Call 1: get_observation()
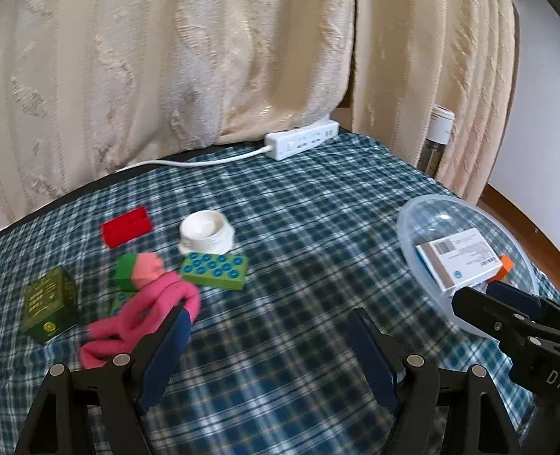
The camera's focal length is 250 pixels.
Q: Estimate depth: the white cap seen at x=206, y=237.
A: Around 24.1 centimeters
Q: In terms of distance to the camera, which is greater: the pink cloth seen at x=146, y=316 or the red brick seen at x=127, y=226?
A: The red brick
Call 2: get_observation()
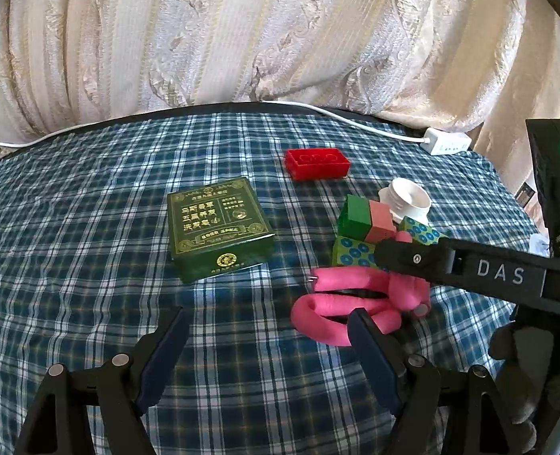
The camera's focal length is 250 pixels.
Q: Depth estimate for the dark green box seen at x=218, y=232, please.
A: Around 15.2 centimeters
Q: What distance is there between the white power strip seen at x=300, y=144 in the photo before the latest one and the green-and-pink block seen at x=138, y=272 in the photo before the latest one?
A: Around 35.7 centimeters
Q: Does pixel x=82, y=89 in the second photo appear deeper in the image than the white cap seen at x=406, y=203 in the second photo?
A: Yes
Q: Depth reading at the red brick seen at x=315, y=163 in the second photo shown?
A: Around 24.2 centimeters
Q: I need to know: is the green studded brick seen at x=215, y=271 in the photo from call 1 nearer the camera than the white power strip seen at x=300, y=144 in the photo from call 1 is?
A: Yes
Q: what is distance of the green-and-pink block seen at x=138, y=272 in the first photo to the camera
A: Around 19.1 centimeters
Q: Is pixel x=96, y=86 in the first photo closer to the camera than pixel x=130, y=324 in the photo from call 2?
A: No
